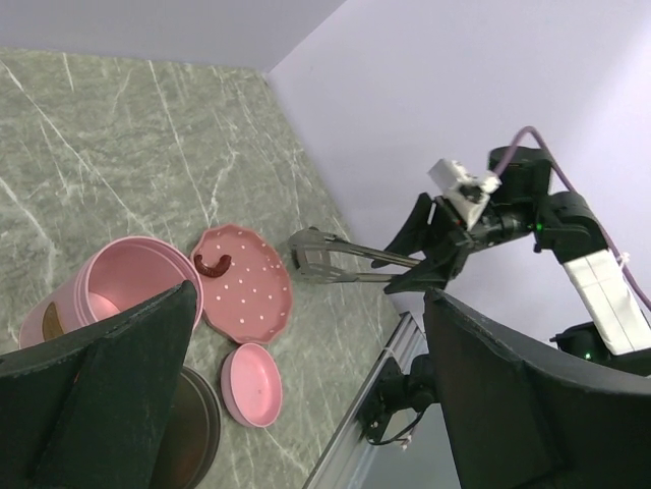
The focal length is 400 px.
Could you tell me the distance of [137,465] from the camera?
4.17 inches

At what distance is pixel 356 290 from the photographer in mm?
896

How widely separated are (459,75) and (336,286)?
0.508 metres

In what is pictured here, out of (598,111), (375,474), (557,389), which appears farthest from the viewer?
(598,111)

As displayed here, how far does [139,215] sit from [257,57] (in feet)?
1.746

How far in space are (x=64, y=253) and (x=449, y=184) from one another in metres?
0.438

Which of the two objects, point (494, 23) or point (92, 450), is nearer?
point (92, 450)

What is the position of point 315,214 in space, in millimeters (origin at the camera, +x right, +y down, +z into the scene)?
(-19, -73, 891)

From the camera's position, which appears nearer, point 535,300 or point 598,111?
point 598,111

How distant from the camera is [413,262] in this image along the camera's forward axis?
53.1 cm

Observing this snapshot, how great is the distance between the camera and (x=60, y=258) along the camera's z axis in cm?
44.3

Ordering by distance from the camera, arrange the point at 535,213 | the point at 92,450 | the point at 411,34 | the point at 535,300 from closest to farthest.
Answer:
the point at 92,450 < the point at 535,213 < the point at 411,34 < the point at 535,300

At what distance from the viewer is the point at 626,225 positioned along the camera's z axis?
783mm

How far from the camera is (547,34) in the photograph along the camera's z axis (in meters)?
0.740

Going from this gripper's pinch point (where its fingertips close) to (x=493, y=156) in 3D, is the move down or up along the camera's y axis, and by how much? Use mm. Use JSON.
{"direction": "up", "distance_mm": 126}

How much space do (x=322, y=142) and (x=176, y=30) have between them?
43.2 centimetres

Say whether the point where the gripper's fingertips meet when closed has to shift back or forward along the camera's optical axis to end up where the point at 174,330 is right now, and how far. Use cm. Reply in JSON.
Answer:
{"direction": "back", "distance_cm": 2.0}

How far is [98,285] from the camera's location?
42.3 centimetres

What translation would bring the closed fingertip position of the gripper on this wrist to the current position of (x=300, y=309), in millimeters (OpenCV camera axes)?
(-37, 95, 574)

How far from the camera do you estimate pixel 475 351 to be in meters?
0.097

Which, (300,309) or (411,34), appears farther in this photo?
(411,34)

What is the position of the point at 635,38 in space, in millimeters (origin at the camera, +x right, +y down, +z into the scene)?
(548, -368, 696)

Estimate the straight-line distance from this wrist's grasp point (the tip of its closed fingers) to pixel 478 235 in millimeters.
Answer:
373

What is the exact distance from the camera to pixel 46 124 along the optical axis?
0.491 meters

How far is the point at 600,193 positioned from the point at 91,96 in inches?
36.02

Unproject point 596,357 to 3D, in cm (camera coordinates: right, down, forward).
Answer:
(39.5, 15.9, 57.0)

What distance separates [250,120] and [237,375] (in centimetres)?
53.5
